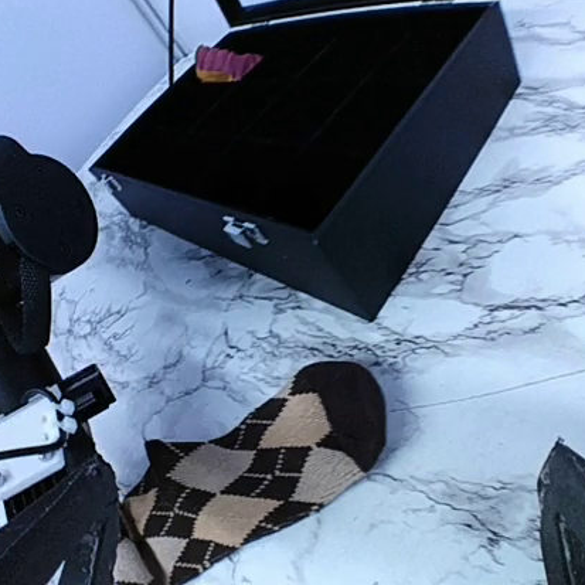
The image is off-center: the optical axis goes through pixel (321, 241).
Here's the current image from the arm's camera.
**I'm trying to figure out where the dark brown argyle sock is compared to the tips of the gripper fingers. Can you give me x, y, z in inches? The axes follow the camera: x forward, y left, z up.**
5.8, 2.4, -3.5

